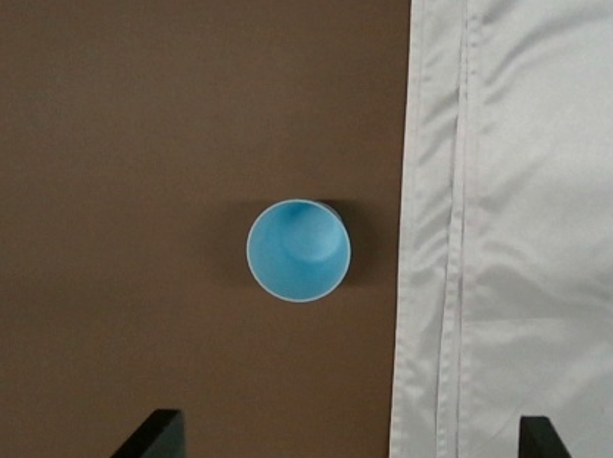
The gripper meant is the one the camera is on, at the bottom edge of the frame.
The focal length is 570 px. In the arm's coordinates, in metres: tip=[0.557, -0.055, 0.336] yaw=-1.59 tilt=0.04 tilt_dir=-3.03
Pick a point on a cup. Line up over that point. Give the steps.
Cup: at (299, 251)
Going straight down, the gripper lands at: (374, 248)
Offset right in the image ~ -0.066 m
Offset up in the image ~ -0.001 m
Image right, in the arm's axes = (cos(yaw), sin(yaw)) = (cos(-1.59), sin(-1.59)) = (-0.019, -1.000)
Image up, in the arm's axes = (-sin(yaw), cos(yaw)) = (1.000, -0.019)
Move = offset right * image right + offset up * image up = -0.066 * (-0.019, -1.000) + (-0.001) * (1.000, -0.019) = (0.000, 0.066) m
Goal = tip + move = (0.557, -0.055) + (0.000, 0.066) = (0.557, 0.011) m
Distance to move = sqrt(0.000**2 + 0.066**2) = 0.066 m
Lined up before moving (within 0.02 m)? 0.066 >= 0.02, so no
